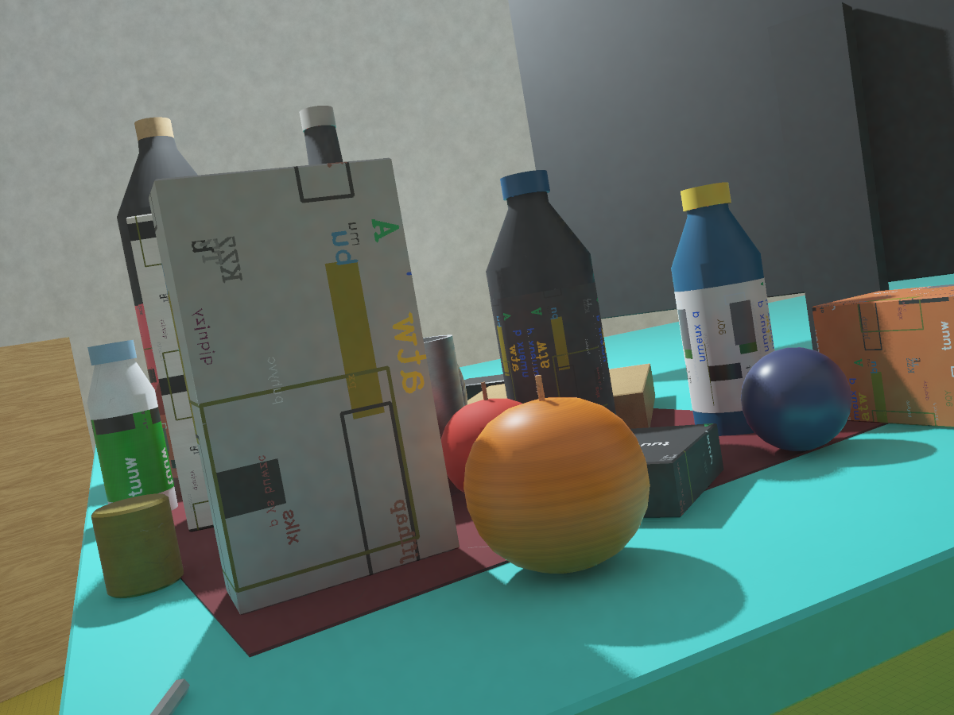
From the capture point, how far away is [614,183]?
0.78 m

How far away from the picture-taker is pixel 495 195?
3.79 metres

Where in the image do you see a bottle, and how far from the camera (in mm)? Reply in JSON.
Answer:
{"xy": [127, 426], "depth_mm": 569}

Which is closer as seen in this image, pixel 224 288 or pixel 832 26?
pixel 224 288

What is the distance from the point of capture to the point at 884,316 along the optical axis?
0.47 metres

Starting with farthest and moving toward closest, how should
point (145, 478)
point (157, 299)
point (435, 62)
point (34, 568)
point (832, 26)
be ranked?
point (435, 62) → point (34, 568) → point (832, 26) → point (145, 478) → point (157, 299)

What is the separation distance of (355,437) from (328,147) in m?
0.43

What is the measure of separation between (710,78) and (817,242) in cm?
17.2

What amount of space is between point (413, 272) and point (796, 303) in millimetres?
2469

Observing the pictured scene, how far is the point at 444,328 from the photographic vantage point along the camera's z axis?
150.49 inches

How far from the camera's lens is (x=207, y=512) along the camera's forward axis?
1.677ft

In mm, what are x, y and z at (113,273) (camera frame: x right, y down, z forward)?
(-1640, -378, 3750)

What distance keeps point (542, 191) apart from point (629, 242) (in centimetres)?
28.0

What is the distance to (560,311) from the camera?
49.8 centimetres

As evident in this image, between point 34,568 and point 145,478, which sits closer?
point 145,478

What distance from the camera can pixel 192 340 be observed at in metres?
0.34

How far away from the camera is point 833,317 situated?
1.647 ft

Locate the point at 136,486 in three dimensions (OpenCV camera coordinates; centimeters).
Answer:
(-23.4, 8.9, 57.2)
